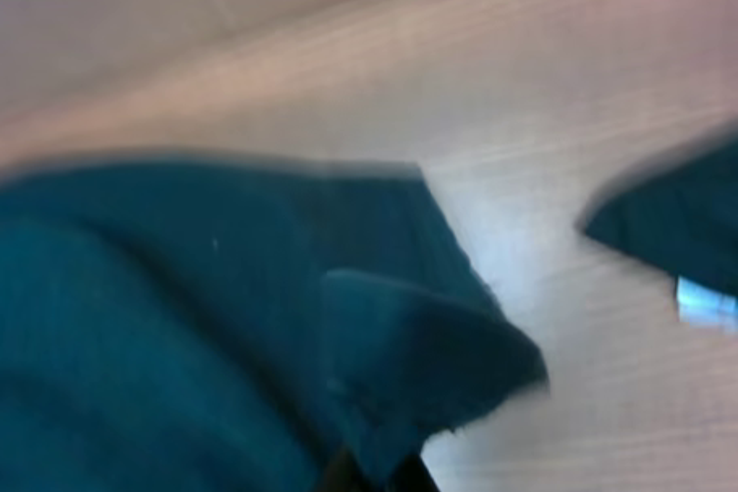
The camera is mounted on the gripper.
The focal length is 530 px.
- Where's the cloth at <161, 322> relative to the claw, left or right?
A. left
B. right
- A.
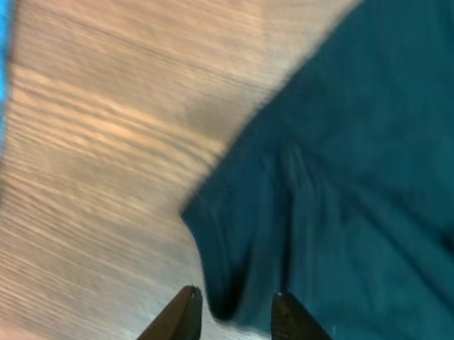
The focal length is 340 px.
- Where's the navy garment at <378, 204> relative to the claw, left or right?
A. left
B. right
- B.
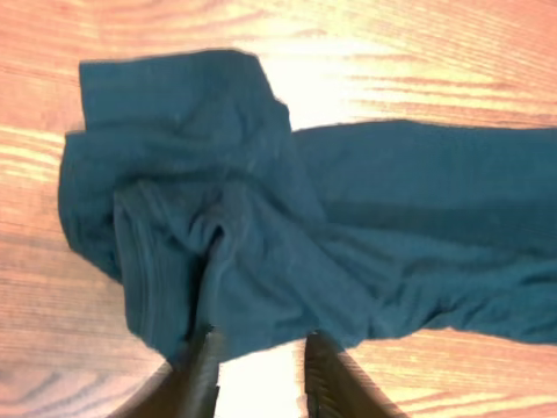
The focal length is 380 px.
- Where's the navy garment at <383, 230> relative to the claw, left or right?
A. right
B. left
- A.
